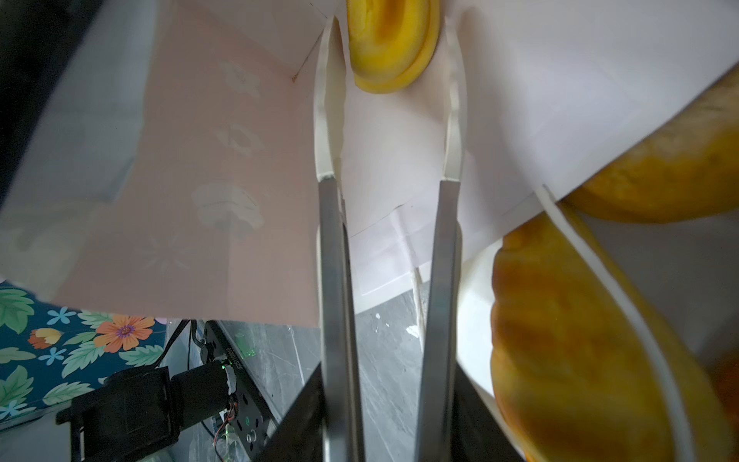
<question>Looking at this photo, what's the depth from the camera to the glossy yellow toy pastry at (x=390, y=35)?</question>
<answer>~13.3 cm.</answer>
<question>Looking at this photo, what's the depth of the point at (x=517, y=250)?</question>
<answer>~11.7 cm.</answer>
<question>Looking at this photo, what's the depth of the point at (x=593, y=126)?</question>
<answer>~9.7 cm.</answer>
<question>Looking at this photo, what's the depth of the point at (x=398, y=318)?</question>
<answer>~20.7 cm.</answer>
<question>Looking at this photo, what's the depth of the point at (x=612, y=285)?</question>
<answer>~9.6 cm.</answer>
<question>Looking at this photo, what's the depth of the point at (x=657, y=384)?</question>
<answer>~7.7 cm.</answer>
